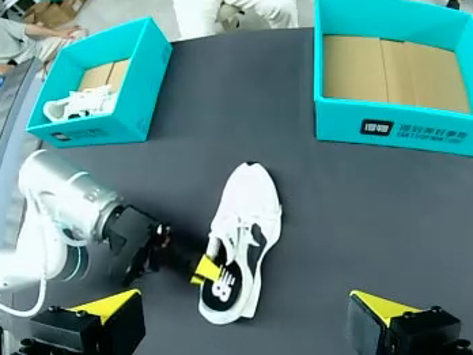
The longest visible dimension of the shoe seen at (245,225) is 11 inches.
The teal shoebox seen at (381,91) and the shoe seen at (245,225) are 16 inches apart.
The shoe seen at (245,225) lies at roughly 18 inches from the camera.
